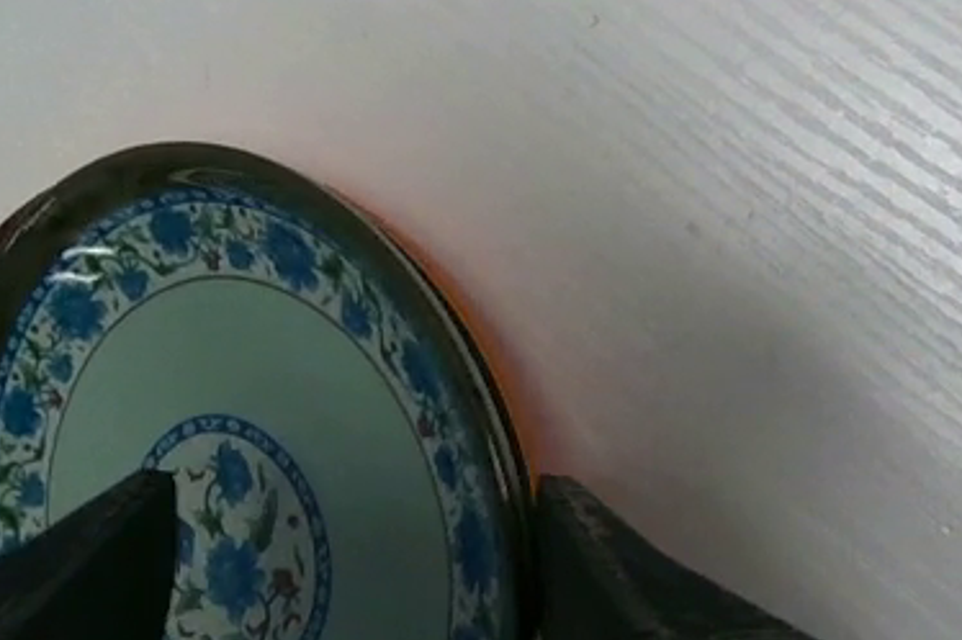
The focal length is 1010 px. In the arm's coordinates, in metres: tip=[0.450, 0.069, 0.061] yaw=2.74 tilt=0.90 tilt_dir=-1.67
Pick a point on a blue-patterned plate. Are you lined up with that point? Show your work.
Blue-patterned plate: at (186, 314)
Going straight down, the gripper lands at: (412, 473)
Gap right in the image ≈ -0.048 m
Gap up in the image ≈ 0.028 m
Image right, in the arm's axes = (cos(yaw), sin(yaw)) = (cos(2.74), sin(2.74)) = (-0.920, 0.391)
Image up, in the arm's axes = (-sin(yaw), cos(yaw)) = (-0.391, -0.920)
Move = gap right × image right + gap up × image up = -0.048 × (-0.920, 0.391) + 0.028 × (-0.391, -0.920) = (0.033, -0.045) m
Goal = tip + move = (0.450, 0.069) + (0.033, -0.045) = (0.483, 0.024) m
Length of the move = √(0.033² + (-0.045)²) = 0.056 m
Lined up (within 0.02 m)? 0.056 ≥ 0.02, so no
